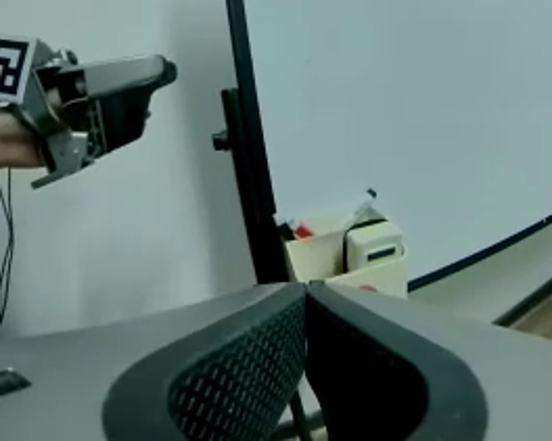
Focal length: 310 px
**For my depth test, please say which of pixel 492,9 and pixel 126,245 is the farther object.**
pixel 126,245

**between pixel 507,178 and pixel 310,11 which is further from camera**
pixel 507,178

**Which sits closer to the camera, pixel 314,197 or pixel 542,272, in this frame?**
pixel 314,197

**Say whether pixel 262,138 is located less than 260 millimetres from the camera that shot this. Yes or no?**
no

